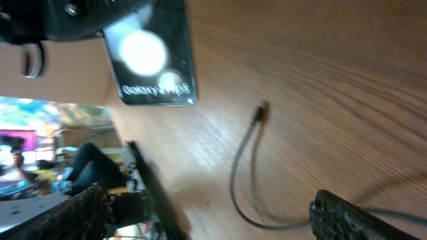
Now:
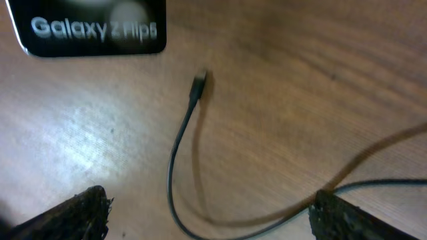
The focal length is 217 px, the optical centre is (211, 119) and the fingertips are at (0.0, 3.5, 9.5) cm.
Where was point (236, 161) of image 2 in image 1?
[278, 170]
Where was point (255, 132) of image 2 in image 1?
[294, 150]
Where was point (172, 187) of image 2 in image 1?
[236, 179]
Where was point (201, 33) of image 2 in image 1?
[265, 75]
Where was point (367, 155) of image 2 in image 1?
[383, 187]
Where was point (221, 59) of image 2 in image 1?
[276, 95]
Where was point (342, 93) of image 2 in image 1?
[365, 129]
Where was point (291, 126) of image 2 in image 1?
[319, 150]
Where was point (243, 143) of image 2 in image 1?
[284, 157]
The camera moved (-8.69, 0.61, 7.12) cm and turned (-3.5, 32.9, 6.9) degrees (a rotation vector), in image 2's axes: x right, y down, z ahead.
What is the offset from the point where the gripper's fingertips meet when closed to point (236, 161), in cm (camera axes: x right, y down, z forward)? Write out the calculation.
Match in image 1: (278, 170)
Lens distortion: small
Without the rotation = (278, 170) rotated by (3.5, -32.9, -6.9) degrees = (155, 155)
Shift in x = 155 - 236 = -81 px
Pixels from centre = 155 - 211 = -56 px
Depth = (focal length * move right - pixels from centre * move ahead) / shift = (217 * (-8.69) - (-56) * 7.12) / (-81) = (-1885.73 - (-398.72)) / (-81) = -1487.01 / (-81) = 18.4 cm
Right of the camera = (x - centre x) * depth / focal length = (236 - 211) * 18.4 / 217 = 2.1 cm
Down from the camera = (y - centre y) * depth / focal length = (161 - 119) * 18.4 / 217 = 3.6 cm
From the fingertips = (right, down, depth) - fingertips = (2.1, 3.6, 18.4) - (0.0, 3.5, 9.5) = (2.1, 0.1, 8.9) cm
Between the fingers? no
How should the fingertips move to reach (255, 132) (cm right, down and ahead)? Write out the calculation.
Match in image 1: (294, 150)
Lens distortion: small
Without the rotation = (294, 150) rotated by (3.5, -32.9, -6.9) degrees = (167, 133)
Shift in x = 167 - 255 = -88 px
Pixels from centre = 167 - 211 = -44 px
Depth = (focal length * move right - pixels from centre * move ahead) / shift = (217 * (-8.69) - (-44) * 7.12) / (-88) = (-1885.73 - (-313.28)) / (-88) = -1572.45 / (-88) = 17.9 cm
Right of the camera = (x - centre x) * depth / focal length = (255 - 211) * 17.9 / 217 = 3.6 cm
Down from the camera = (y - centre y) * depth / focal length = (132 - 119) * 17.9 / 217 = 1.1 cm
From the fingertips = (right, down, depth) - fingertips = (3.6, 1.1, 17.9) - (0.0, 3.5, 9.5) = (3.6, -2.4, 8.4) cm
Between the fingers? no
